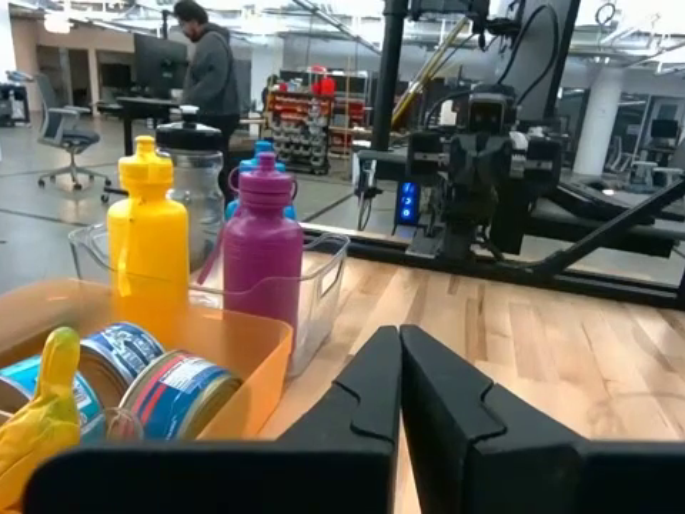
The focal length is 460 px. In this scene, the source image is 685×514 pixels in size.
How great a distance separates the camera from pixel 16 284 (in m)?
2.61

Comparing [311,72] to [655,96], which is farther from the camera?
[311,72]

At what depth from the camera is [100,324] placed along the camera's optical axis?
449 mm

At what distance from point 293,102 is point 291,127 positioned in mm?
298

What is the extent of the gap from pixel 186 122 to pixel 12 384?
0.32m

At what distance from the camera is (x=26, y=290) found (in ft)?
1.39

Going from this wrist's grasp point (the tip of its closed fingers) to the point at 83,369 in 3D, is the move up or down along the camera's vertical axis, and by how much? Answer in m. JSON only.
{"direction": "down", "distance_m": 0.049}

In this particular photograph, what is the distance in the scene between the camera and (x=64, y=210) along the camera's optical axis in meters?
3.97

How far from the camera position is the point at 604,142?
14.940 ft

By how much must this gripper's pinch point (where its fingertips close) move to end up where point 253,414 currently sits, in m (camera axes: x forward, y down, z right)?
(0.223, 0.093, -0.077)

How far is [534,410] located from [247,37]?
5.99m

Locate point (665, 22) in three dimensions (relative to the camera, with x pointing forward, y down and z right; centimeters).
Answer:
(431.0, -225.5, 310.4)

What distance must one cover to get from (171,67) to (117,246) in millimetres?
4314

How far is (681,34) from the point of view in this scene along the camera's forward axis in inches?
168.79

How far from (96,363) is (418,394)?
0.27 m

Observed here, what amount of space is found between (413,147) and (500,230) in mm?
547

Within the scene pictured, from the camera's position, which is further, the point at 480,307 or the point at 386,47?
the point at 386,47

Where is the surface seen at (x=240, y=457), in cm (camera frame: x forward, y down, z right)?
(3.5, 1.5, -0.8)

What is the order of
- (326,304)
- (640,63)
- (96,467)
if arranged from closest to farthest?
(96,467) < (326,304) < (640,63)

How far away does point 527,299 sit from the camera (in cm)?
68.1

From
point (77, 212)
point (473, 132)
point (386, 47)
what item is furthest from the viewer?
point (77, 212)

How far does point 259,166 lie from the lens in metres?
0.41

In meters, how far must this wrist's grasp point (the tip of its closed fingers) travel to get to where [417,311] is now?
0.50

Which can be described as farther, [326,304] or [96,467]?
[326,304]

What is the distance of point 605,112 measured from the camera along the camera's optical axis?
4.51 metres

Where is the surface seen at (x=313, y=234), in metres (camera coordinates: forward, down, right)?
(0.860, -0.041, -0.053)

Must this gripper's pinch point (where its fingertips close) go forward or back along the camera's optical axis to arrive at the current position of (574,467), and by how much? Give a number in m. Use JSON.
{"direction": "back", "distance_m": 0.073}
